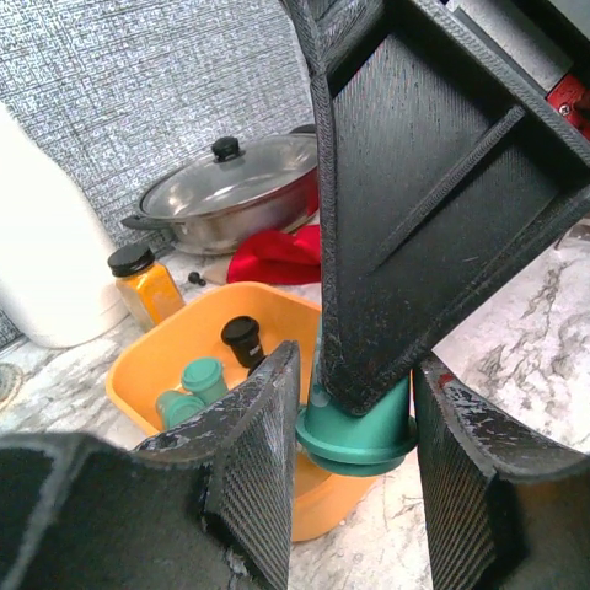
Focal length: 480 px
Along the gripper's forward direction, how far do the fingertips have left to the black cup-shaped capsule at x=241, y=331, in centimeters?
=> 17 cm
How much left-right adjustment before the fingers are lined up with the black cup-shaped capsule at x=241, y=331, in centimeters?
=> left by 11 cm
